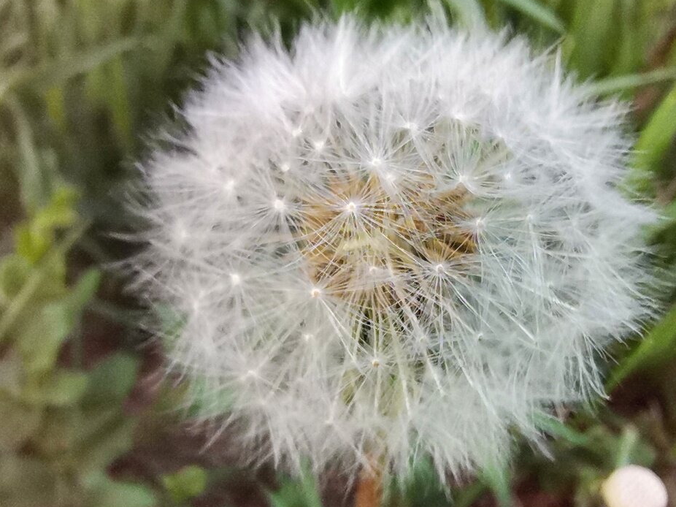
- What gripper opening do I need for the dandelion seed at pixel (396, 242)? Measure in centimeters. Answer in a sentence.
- My estimate is 4.5 cm.
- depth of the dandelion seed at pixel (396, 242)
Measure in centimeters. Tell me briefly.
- 8.2 cm, roughly.
